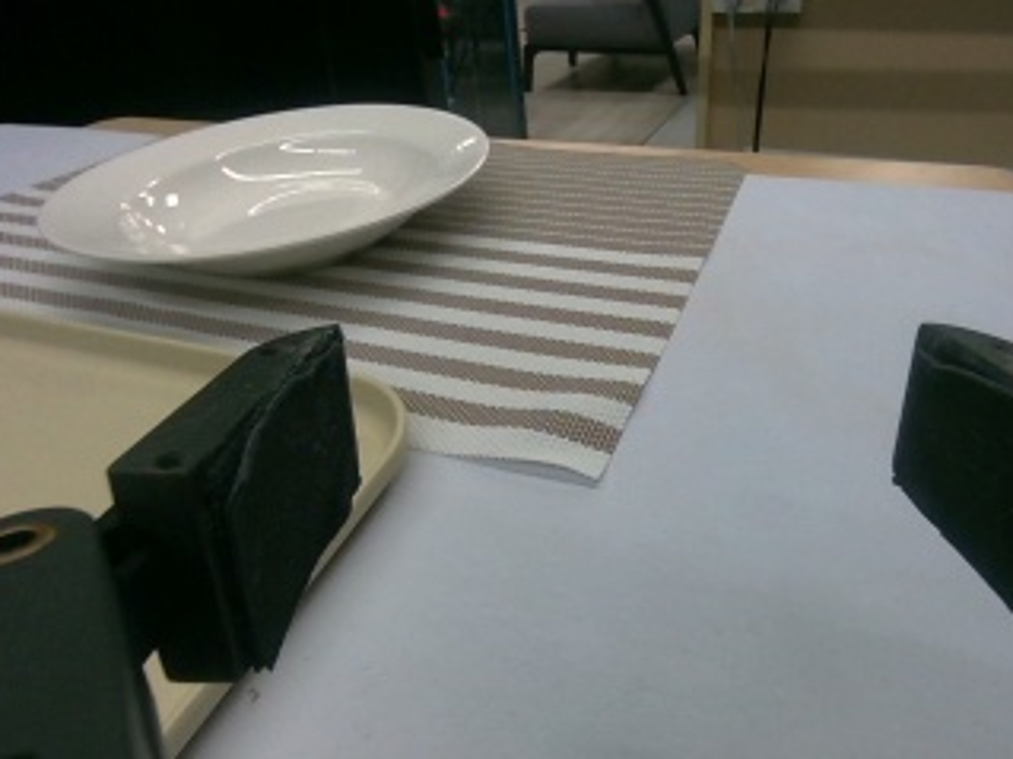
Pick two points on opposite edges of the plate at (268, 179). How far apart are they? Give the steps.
Real size ≈ 19.8 cm
Opposite edges: (47, 237), (486, 149)
Size in pixels = √((486 − 47)² + (237 − 149)²) = 448 px
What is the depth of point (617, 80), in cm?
344.9
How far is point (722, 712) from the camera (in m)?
0.145
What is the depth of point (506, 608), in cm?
17.0
